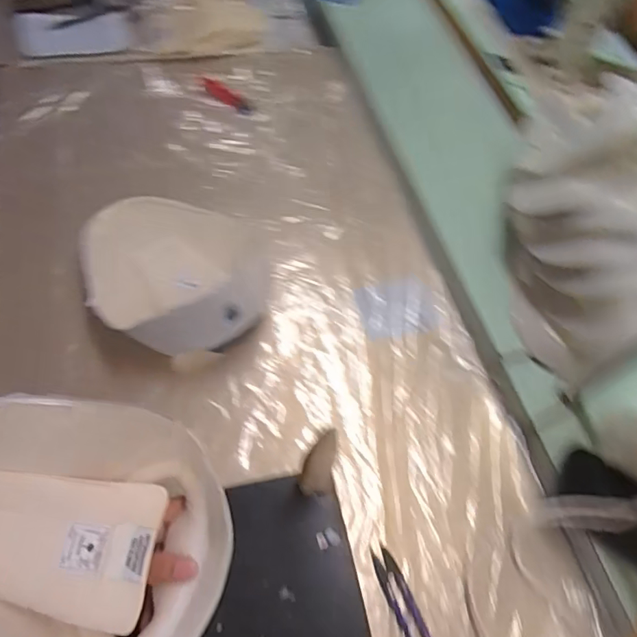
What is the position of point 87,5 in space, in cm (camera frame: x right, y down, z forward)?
(-37.2, -50.5, 84.7)

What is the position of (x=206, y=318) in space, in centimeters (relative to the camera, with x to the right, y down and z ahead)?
(-10.8, 0.0, 49.6)

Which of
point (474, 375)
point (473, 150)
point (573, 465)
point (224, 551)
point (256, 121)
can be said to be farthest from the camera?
point (473, 150)

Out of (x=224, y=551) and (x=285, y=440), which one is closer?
(x=224, y=551)

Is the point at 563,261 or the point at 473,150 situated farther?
the point at 473,150

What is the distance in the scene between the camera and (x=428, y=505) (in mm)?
505

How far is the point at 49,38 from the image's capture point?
80.0 centimetres

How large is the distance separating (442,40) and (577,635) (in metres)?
0.86

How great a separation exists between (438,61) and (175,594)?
895 mm

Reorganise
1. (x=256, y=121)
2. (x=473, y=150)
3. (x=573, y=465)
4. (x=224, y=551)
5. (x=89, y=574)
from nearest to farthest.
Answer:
(x=89, y=574) < (x=224, y=551) < (x=573, y=465) < (x=256, y=121) < (x=473, y=150)

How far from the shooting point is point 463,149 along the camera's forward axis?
103.6 cm

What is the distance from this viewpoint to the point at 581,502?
0.46 metres

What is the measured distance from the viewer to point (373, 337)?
59.1 centimetres

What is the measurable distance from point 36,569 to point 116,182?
494 mm

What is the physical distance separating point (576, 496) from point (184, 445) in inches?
13.91

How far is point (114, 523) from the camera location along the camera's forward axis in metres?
0.35

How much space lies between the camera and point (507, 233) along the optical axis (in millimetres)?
651

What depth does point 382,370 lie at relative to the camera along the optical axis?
0.57 meters

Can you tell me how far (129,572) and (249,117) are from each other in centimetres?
61.5

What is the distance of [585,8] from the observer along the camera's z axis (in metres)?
0.73

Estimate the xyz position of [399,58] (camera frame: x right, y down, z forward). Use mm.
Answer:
(144, -462, 923)

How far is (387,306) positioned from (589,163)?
0.859 feet

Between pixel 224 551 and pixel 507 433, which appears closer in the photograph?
pixel 224 551
